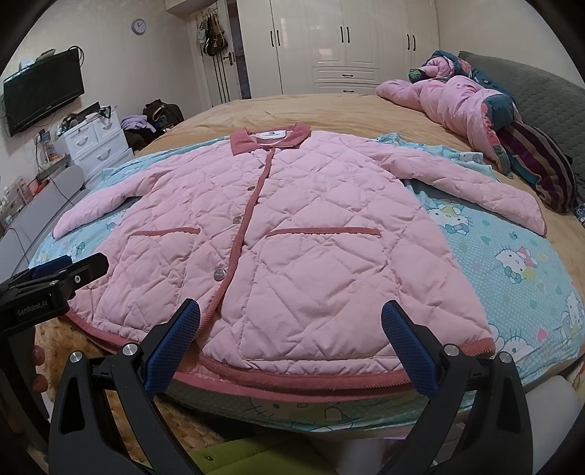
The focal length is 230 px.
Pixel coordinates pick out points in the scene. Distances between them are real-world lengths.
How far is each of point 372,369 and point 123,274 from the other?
0.324 m

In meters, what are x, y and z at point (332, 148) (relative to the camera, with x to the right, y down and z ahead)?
(0.099, -0.221, 0.500)

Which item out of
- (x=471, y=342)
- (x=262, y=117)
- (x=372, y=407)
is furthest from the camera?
(x=262, y=117)

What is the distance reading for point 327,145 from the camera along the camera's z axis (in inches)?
20.17

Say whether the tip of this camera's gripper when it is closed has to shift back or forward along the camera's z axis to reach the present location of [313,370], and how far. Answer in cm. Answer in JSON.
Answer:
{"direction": "forward", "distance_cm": 3.1}

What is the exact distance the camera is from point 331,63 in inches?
78.03

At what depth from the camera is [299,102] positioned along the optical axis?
48.68 inches

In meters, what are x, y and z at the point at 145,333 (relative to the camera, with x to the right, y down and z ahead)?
(-0.163, 0.104, 0.195)

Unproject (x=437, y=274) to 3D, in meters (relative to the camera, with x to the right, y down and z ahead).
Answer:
(0.154, 0.036, 0.198)

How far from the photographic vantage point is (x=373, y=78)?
202.7cm

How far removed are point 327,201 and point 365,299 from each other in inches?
6.94

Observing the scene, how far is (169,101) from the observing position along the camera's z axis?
7.131 ft

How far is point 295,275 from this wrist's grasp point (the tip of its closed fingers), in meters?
0.096

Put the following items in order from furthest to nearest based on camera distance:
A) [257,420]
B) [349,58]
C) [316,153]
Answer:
[349,58] > [316,153] > [257,420]

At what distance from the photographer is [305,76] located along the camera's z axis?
84.36 inches

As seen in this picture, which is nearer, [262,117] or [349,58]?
[262,117]

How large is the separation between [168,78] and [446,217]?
327.7cm

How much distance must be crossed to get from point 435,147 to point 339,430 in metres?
0.737

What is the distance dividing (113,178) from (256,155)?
618 millimetres

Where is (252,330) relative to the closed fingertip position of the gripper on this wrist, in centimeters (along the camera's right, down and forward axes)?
(-3.6, 4.4, 5.9)

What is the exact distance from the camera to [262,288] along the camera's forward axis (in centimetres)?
21.8

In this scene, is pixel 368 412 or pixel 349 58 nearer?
pixel 368 412

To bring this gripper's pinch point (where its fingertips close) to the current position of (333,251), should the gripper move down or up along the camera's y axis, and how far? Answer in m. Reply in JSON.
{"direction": "up", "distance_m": 0.024}

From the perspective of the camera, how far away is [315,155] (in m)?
0.476

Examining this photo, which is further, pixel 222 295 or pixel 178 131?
pixel 178 131

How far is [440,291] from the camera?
0.597 feet

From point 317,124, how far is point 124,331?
83.9cm
